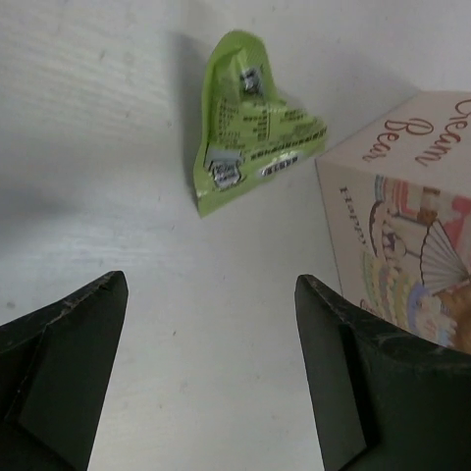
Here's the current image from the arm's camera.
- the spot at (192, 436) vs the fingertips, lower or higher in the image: Lower
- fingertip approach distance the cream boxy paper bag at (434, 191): 56 mm
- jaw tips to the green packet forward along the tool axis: 71 mm
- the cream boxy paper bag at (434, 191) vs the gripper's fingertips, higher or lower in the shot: Higher
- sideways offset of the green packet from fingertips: Right 20 mm
